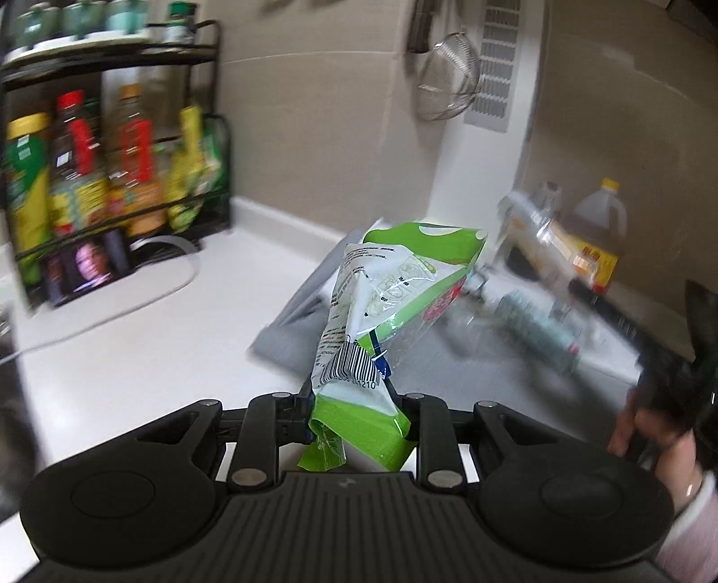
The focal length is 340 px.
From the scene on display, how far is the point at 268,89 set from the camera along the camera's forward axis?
0.472 m

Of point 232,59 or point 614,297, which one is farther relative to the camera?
point 614,297

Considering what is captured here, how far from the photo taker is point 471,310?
1.565ft

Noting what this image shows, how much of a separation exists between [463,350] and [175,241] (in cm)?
48.1

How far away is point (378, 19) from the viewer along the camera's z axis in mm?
330

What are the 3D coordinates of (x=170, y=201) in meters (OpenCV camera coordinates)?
(-0.318, -0.173, 0.507)

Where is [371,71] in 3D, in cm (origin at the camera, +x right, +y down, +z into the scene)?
(2.7, -30.7, 37.2)

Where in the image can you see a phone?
(85, 268)

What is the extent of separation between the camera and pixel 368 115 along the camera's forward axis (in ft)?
1.326

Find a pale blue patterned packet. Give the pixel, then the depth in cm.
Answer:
(538, 332), 40.2 cm

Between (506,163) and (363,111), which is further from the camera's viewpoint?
(506,163)

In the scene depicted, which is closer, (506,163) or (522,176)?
(506,163)

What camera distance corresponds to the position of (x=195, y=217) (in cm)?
56.1

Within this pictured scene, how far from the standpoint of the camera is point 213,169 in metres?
0.521

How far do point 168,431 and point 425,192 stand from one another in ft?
2.007

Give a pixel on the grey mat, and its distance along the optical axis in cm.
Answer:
[313, 309], 40.5 cm

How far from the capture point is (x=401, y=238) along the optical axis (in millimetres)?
178

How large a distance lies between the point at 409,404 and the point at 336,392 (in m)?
0.026

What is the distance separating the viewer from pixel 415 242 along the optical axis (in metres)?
0.175

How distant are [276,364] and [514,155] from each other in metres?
0.526
